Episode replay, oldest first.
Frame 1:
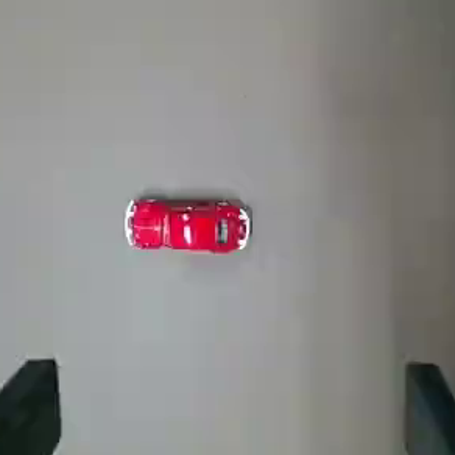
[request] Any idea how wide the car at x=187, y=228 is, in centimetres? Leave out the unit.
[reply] 5.2
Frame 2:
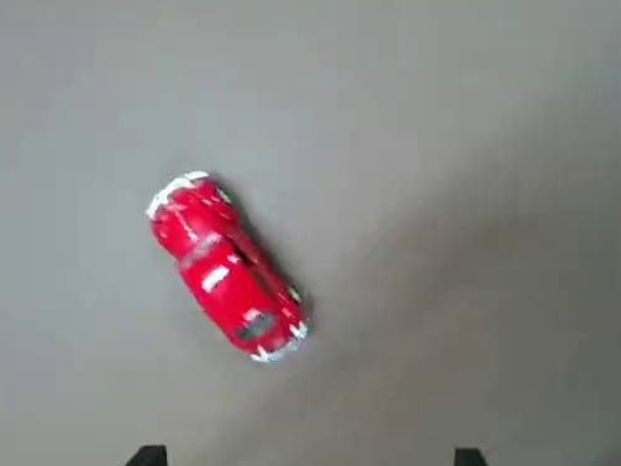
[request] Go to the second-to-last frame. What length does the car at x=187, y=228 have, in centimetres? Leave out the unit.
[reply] 11.9
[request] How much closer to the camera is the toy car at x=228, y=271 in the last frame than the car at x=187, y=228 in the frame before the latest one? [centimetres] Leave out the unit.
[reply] 29.9
